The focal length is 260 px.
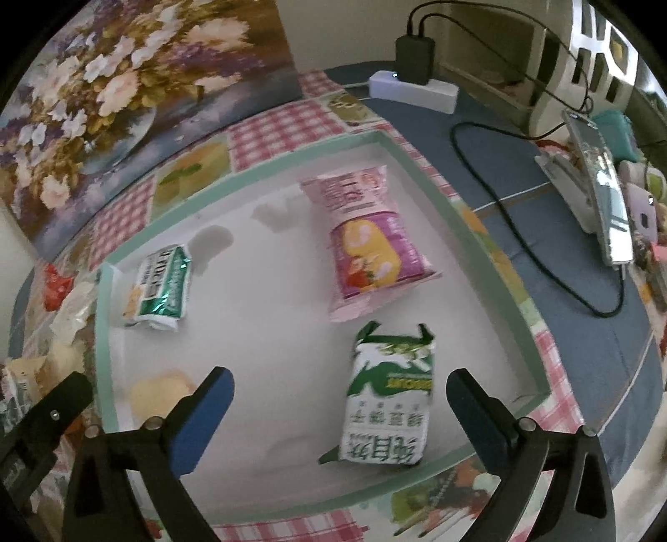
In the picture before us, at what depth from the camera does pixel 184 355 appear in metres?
0.16

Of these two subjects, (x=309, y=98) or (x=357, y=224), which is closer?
(x=357, y=224)

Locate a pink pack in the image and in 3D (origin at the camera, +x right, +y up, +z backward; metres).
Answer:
[371,242], at (0.018, 0.027, -0.134)

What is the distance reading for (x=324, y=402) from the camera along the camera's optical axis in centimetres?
13.8

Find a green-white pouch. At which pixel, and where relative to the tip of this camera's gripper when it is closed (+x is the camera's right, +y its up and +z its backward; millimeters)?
(390, 400), offset (24, -14, 18)

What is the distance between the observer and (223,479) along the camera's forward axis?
0.12 meters

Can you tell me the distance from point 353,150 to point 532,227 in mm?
171

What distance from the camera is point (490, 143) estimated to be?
21.3 centimetres

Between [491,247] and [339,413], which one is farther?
[491,247]

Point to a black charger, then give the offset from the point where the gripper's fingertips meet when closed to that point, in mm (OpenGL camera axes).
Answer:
(413, 79), offset (92, 300, -94)

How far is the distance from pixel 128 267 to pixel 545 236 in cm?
39.1

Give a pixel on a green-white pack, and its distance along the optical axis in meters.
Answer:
(161, 288), 0.149 meters

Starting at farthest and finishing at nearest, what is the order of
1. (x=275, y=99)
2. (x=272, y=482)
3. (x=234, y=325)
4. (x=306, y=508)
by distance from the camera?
1. (x=275, y=99)
2. (x=234, y=325)
3. (x=272, y=482)
4. (x=306, y=508)

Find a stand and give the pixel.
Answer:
(572, 194)

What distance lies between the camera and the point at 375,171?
0.521 ft

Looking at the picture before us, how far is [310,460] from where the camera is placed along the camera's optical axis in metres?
0.12

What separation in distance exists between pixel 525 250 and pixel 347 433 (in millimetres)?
183

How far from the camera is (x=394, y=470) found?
117 mm

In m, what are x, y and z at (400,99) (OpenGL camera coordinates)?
(0.081, 0.251, -0.253)

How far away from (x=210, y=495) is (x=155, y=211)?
11.30 inches

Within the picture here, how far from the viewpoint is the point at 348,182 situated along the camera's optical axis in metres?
0.15

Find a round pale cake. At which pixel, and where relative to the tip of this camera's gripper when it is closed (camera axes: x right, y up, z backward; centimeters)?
[161,393], offset (-11.5, -2.8, 0.2)

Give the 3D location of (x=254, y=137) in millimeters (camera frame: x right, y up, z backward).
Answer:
(-100, 187, -253)
